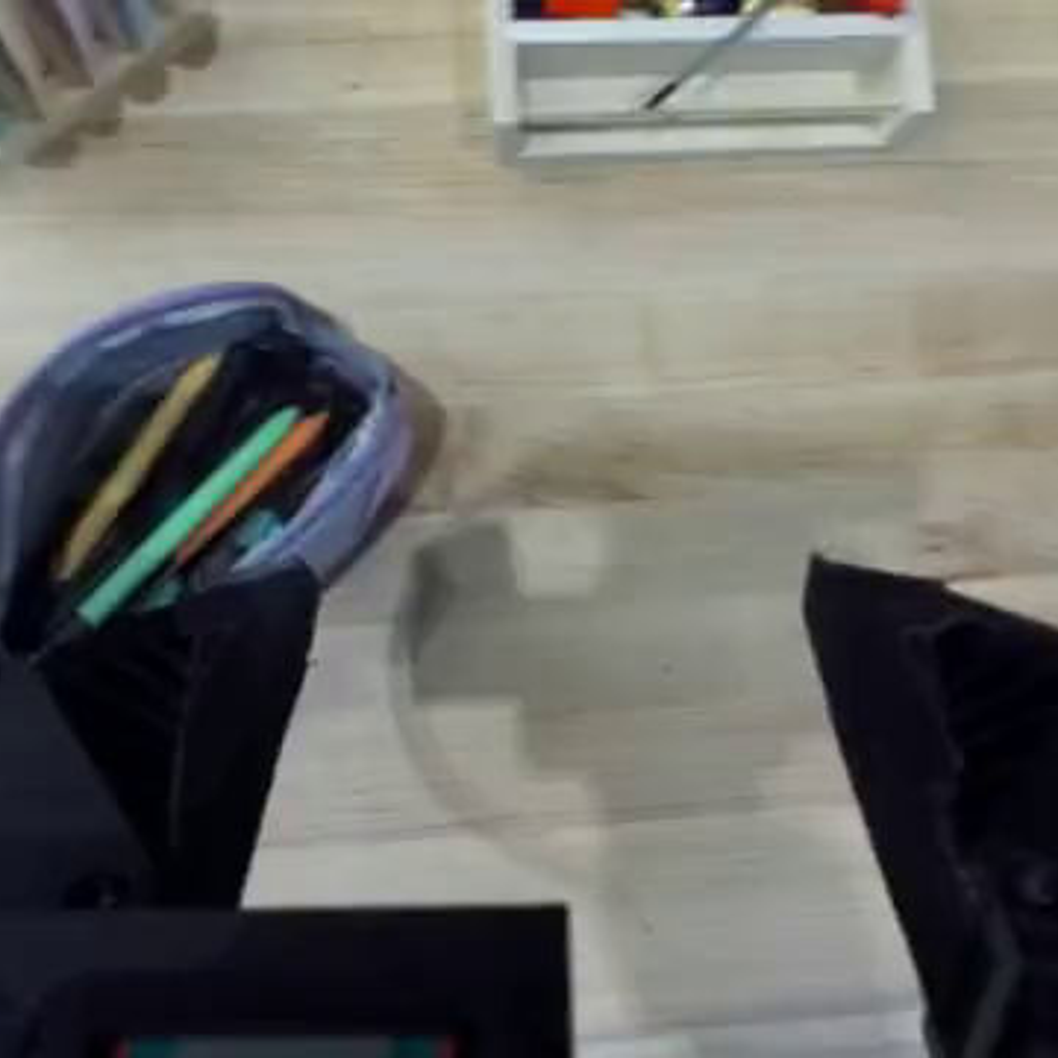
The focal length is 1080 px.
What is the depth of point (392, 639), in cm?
45.7
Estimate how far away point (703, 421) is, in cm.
47.2
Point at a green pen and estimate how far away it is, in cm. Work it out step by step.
Location: (160, 545)
Endpoints: (82, 623), (296, 408)
Span in the image = √((296 - 82)² + (623 - 408)²) = 303 px
Real span ≈ 11.4 cm
Distance = focal length · real span / span in the image = 1080 · 11.4 / 303 = 40.6 cm
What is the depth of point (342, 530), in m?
0.39
